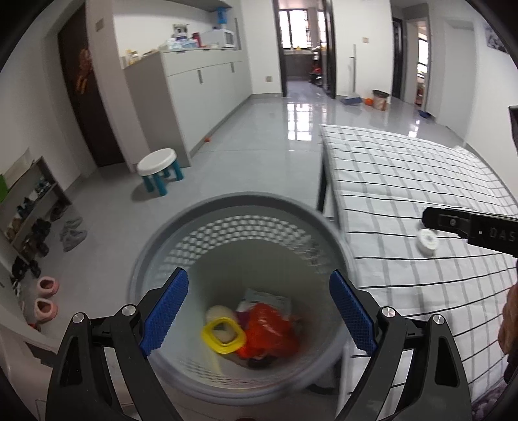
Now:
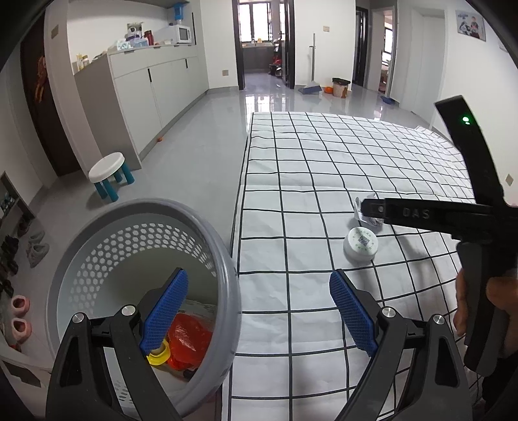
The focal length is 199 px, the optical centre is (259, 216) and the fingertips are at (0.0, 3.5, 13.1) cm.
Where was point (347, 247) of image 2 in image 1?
[418, 243]
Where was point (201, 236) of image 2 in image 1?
[322, 228]
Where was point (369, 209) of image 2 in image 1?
[437, 220]
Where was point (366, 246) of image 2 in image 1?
[431, 243]
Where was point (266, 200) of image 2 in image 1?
[358, 204]
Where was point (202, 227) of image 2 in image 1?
[323, 221]
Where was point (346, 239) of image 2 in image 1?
[417, 237]
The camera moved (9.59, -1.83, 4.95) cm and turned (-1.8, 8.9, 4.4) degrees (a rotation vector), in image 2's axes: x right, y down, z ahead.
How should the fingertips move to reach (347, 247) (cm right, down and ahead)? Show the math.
Same point in image 1: (418, 243)
Lens distortion: too large to triangulate
Estimated depth ≈ 19.1 cm
Right of the camera ≈ 9.1 cm
Down from the camera ≈ 3.1 cm
Offset = (right, down, depth) − fingertips = (9.1, 3.1, 19.1) − (0.0, 3.5, 13.1) = (9.1, -0.4, 6.0) cm
Is that point where the fingertips would close? no
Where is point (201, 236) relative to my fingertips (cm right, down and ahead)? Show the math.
Same point in image 1: (322, 228)
Lens distortion: small
Without the rotation = (322, 228) rotated by (1.8, -8.9, -4.4) degrees = (290, 218)
Shift in x = 290 − 201 = 89 px
Pixels from centre = 290 − 259 = 31 px
Depth = (focal length × move right − pixels from centre × move ahead) / shift = (199 × 9.59 − 31 × 4.95) / 89 = (1908.41 − 153.45) / 89 = 1754.96 / 89 = 19.7 cm
Right of the camera = (x − centre x) × depth / focal length = (201 − 259) × 19.7 / 199 = -5.7 cm
Down from the camera = (y − centre y) × depth / focal length = (236 − 216) × 19.7 / 199 = 2.0 cm
Offset = (right, down, depth) − fingertips = (-5.7, 2.0, 19.7) − (0.0, 3.5, 13.1) = (-5.7, -1.5, 6.6) cm
Is that point where the fingertips would close? no
